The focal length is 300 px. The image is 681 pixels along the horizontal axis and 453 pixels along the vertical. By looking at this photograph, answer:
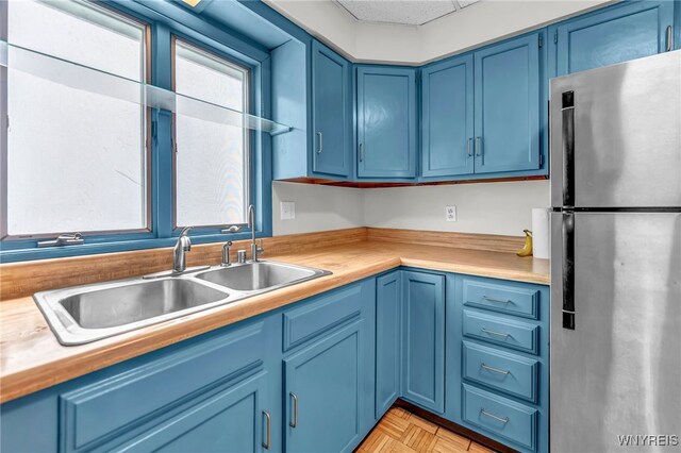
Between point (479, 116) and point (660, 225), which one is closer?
point (660, 225)

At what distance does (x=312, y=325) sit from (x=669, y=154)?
136 cm

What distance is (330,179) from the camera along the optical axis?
1.84m

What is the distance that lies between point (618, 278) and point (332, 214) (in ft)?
5.48

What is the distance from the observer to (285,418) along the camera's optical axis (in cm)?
105

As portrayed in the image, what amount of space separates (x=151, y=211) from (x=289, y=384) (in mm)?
1000

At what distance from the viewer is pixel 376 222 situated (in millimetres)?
2588

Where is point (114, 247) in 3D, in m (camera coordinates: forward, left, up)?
(1.23, 0.94, -0.09)

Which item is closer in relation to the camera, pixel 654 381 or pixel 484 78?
pixel 654 381

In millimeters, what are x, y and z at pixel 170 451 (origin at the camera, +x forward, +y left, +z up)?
(760, 437, -579)

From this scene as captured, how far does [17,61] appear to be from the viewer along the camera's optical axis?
956mm

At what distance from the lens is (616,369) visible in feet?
3.51

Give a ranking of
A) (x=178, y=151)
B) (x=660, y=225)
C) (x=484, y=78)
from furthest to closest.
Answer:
(x=484, y=78) > (x=178, y=151) > (x=660, y=225)

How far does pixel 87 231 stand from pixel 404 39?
210cm

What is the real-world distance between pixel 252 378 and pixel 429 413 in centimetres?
125

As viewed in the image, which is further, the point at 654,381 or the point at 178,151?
the point at 178,151

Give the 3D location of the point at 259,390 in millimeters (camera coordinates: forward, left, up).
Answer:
(967, 266, -538)

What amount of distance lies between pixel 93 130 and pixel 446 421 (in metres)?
2.26

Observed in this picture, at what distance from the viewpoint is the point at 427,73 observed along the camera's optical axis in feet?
6.56

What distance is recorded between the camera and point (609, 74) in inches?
42.0

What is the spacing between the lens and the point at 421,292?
5.44ft

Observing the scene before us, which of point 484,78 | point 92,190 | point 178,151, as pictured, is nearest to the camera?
point 92,190

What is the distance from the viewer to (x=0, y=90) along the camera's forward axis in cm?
104
